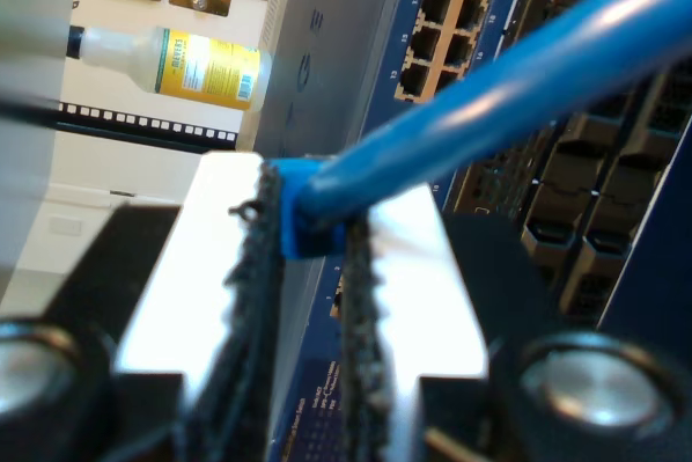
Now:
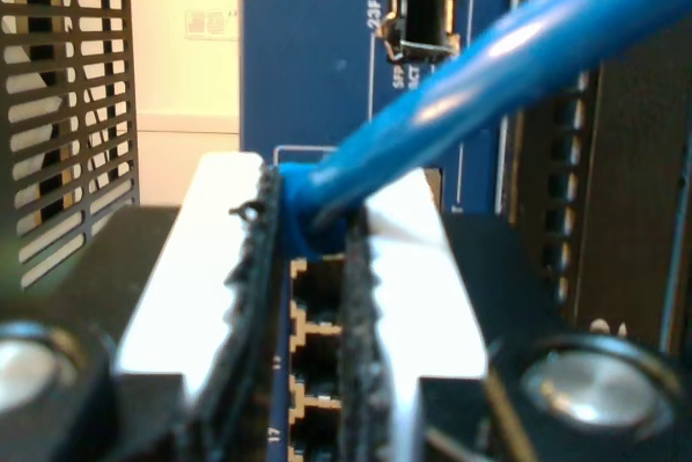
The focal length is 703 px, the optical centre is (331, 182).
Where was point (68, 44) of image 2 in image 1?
out of view
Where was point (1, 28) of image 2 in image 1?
out of view
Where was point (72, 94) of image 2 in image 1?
out of view
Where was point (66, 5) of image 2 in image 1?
out of view
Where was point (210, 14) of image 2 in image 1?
out of view
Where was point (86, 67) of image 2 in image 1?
out of view
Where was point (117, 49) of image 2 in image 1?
out of view
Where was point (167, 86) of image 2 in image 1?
out of view
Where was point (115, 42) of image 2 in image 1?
out of view
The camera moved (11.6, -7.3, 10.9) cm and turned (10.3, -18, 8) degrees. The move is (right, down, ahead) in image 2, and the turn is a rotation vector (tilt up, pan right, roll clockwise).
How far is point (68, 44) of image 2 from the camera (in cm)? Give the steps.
In image 1: out of view, so can't triangulate
Depth by eye ≈ 40.8 cm
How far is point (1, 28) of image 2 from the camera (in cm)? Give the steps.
In image 1: out of view, so can't triangulate
Depth by eye ≈ 33.3 cm
